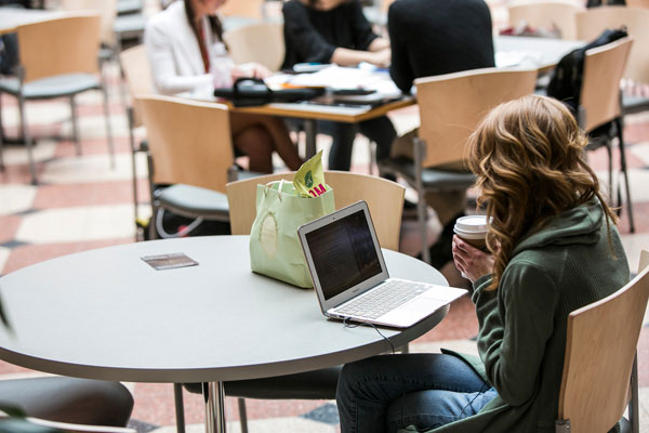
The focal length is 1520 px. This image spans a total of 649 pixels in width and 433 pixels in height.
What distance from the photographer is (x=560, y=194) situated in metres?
2.69

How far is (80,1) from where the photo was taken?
37.9 ft

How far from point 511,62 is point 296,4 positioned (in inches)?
54.4

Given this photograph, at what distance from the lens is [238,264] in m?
3.54

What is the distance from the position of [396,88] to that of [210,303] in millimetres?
3171

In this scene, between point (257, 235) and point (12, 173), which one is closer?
point (257, 235)

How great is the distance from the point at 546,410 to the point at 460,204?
3916 millimetres

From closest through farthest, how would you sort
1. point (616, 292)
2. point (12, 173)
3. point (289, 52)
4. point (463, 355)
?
point (616, 292)
point (463, 355)
point (289, 52)
point (12, 173)

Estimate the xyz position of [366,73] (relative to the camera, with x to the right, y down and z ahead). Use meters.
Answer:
(0.19, -0.64, 6.82)

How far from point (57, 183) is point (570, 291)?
22.7 feet

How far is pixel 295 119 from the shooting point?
7302mm

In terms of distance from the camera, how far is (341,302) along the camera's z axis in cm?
309

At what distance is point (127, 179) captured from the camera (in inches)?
364

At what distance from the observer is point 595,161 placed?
880 centimetres

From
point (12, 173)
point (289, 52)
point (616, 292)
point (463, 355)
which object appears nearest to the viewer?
point (616, 292)

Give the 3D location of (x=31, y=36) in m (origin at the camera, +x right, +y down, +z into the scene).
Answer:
(-1.68, -1.04, 8.74)

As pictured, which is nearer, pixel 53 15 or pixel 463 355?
pixel 463 355

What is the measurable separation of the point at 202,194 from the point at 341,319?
2.98 m

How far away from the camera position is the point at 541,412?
8.83 feet

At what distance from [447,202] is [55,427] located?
16.9ft

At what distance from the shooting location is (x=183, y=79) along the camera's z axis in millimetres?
6706

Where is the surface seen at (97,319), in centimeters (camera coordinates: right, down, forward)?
(-45, 21, 303)
